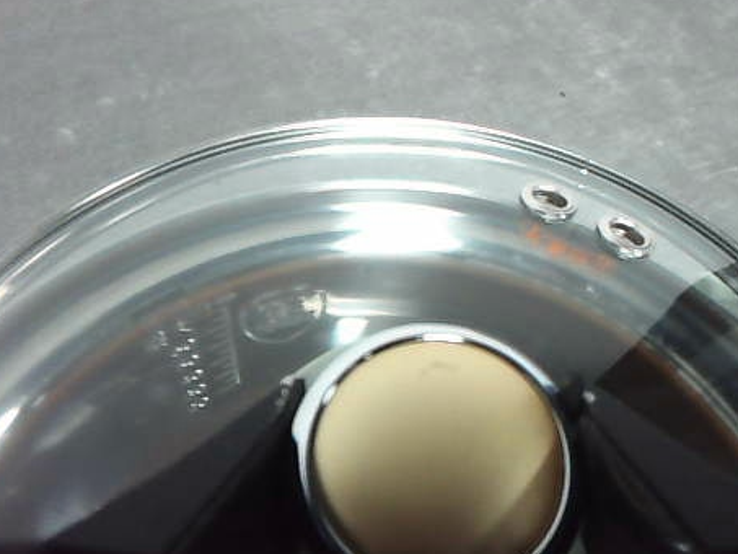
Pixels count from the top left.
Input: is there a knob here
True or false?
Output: true
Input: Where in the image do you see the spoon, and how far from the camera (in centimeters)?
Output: not visible
